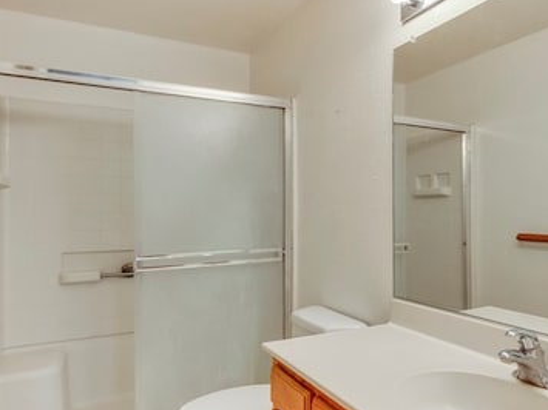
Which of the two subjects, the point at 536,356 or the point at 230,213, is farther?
the point at 230,213

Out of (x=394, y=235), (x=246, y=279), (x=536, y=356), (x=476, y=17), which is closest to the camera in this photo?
(x=536, y=356)

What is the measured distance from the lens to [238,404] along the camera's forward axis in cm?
181

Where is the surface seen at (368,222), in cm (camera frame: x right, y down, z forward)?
(40, 7, 178)

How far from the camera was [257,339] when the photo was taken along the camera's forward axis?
2.43 meters

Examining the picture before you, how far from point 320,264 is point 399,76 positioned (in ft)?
3.36

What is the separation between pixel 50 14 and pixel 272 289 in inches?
79.0

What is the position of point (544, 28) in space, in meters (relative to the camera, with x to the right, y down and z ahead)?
(0.73, -0.48, 1.07)

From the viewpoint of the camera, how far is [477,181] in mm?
1275

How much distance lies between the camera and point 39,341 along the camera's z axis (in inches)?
110

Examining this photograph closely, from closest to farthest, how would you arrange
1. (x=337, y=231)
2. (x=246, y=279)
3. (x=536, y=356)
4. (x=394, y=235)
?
(x=536, y=356)
(x=394, y=235)
(x=337, y=231)
(x=246, y=279)

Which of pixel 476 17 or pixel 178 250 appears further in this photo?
pixel 178 250

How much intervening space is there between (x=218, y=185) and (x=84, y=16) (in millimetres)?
1314

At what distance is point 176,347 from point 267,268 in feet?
1.95

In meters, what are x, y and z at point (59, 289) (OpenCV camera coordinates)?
(-1.24, 0.50, 2.84)

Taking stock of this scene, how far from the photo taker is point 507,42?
1176 millimetres

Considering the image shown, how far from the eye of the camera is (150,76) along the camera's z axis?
118 inches

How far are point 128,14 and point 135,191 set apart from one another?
44.3 inches

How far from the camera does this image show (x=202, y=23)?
2706 millimetres

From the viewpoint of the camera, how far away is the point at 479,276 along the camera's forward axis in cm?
128

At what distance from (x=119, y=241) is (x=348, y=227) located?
1664 millimetres

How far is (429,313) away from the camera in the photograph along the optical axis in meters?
1.41

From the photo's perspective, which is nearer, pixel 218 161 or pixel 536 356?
pixel 536 356
